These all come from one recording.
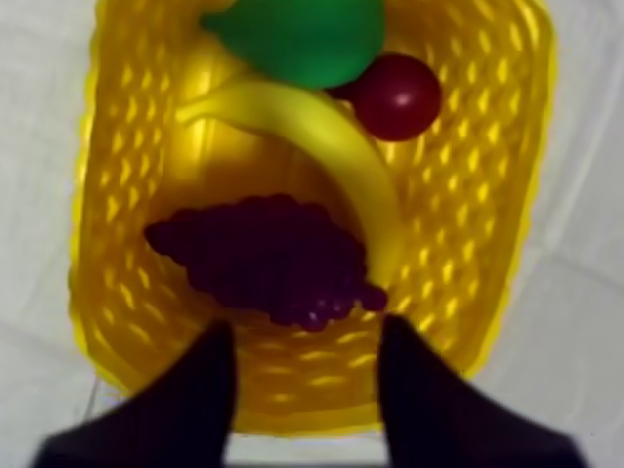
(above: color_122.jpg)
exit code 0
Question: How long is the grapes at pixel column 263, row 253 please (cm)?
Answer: Approx. 12.0 cm.

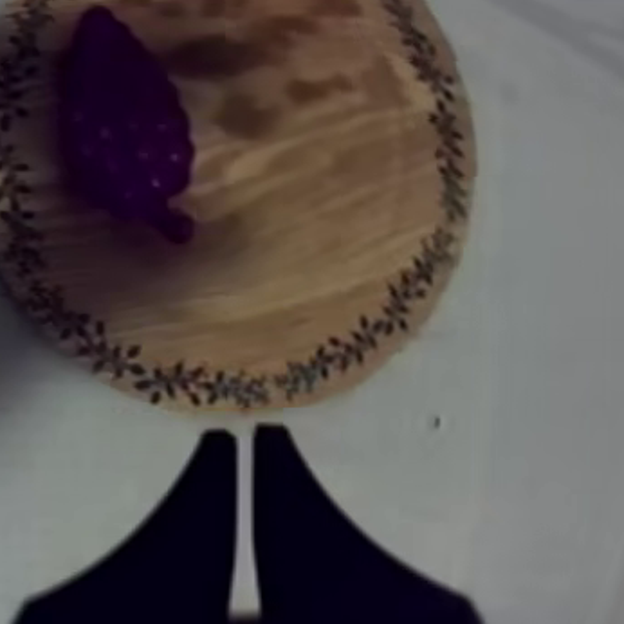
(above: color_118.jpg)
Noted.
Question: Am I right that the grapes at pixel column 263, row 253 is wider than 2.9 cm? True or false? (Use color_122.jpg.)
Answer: True.

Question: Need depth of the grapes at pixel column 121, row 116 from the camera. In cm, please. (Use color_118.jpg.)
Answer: Approx. 31.7 cm.

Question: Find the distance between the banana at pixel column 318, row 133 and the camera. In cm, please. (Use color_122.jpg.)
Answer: Approx. 24.7 cm.

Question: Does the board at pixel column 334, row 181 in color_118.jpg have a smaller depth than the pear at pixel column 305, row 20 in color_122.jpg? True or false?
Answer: False.

